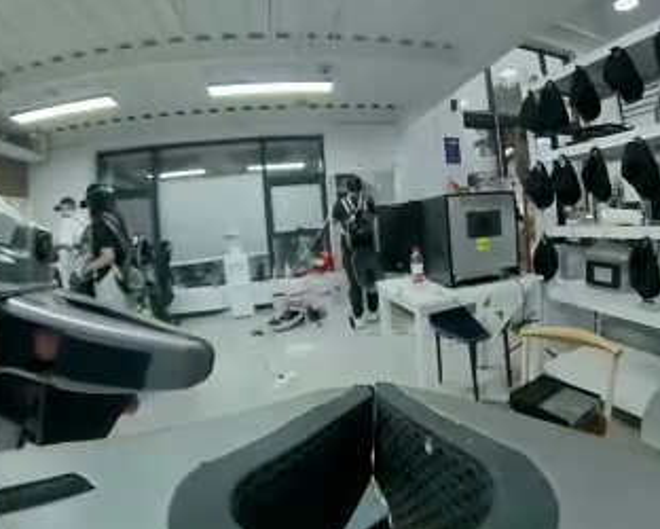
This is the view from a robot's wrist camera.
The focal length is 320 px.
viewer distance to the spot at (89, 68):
7.5 ft
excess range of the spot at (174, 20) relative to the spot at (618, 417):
2.9 ft
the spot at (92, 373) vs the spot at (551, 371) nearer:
The spot at (92, 373)
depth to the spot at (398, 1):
6.4 ft
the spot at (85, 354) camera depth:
0.4 ft
